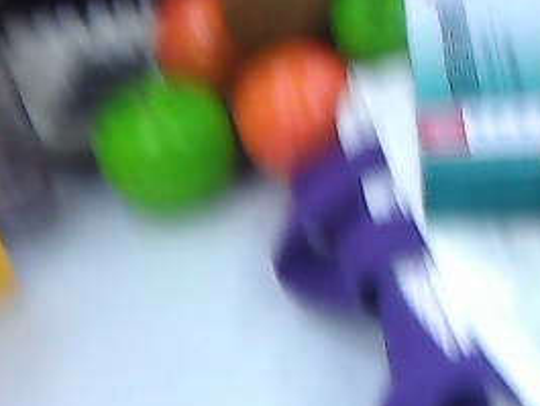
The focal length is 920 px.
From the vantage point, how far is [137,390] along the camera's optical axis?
42.9 centimetres

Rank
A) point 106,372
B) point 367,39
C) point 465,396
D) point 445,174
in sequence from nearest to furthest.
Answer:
1. point 465,396
2. point 445,174
3. point 106,372
4. point 367,39

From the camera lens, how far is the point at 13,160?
21.85 inches

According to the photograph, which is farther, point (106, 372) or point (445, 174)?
point (106, 372)

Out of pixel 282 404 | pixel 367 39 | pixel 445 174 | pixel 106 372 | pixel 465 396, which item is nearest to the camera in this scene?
pixel 465 396

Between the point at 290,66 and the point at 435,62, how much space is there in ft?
0.397

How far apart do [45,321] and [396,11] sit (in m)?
0.248

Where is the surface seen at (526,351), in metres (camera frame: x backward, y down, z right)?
(-0.331, 0.054, 0.093)

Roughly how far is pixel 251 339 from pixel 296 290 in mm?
32

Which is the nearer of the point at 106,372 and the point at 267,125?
the point at 106,372

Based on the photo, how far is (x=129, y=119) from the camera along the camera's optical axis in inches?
20.22

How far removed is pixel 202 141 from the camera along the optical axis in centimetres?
51.0

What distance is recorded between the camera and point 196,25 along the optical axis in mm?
550

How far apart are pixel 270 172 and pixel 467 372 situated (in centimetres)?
24.2

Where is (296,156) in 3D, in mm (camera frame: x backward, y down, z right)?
(-510, -26, 15)

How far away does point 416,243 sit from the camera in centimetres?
37.8

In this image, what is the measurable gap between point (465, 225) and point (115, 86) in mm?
303

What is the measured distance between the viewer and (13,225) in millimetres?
558

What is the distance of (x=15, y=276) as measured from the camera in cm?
51.9

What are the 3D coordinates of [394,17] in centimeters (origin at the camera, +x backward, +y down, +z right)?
(-49.8, -10.0, 6.7)

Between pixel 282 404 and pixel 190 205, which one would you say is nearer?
pixel 282 404

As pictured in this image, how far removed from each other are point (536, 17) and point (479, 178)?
104mm

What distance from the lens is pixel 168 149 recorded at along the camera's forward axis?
0.504m
